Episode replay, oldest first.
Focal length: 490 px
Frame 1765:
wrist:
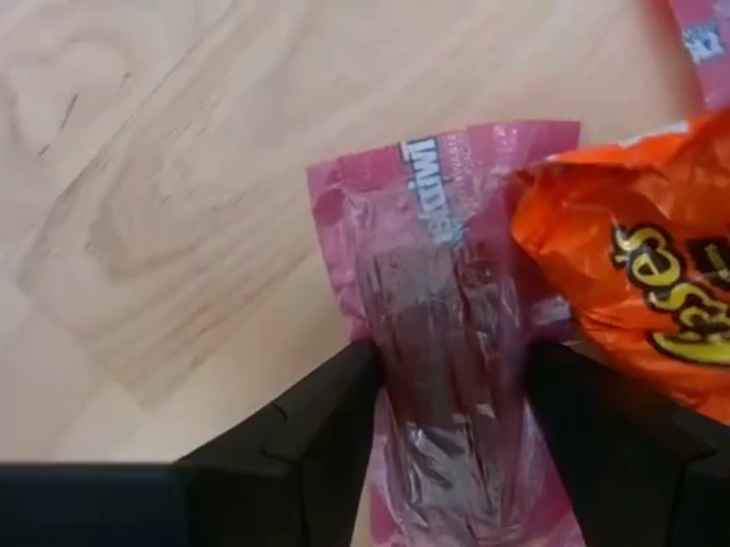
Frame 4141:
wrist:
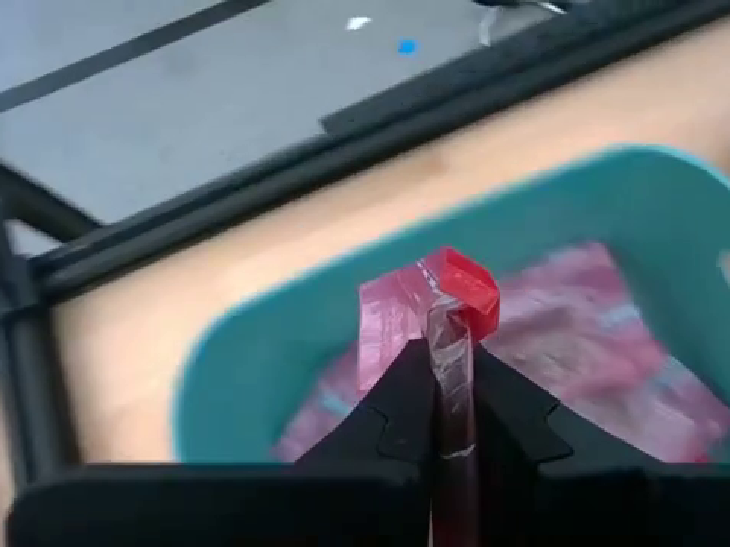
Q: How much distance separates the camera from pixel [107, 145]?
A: ~140.6 cm.
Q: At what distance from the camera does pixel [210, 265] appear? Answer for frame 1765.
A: ~9.6 cm.
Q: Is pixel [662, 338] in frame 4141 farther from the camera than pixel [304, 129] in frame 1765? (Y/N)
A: Y.
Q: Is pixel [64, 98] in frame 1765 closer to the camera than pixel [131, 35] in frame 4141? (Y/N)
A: Y.
